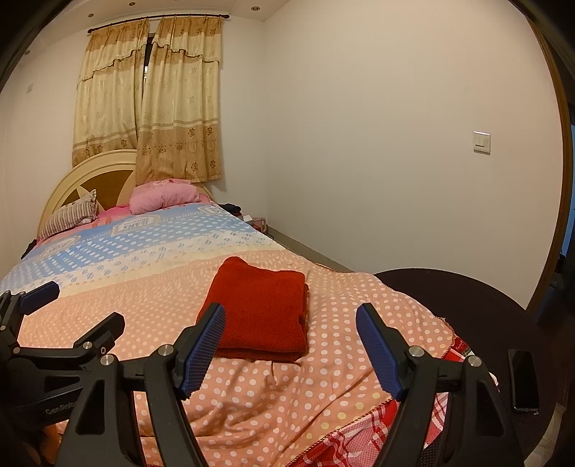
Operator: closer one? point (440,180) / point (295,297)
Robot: point (295,297)
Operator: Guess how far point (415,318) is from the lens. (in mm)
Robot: around 372mm
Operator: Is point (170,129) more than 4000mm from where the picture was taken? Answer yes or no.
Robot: no
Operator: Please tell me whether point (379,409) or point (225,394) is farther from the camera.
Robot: point (225,394)
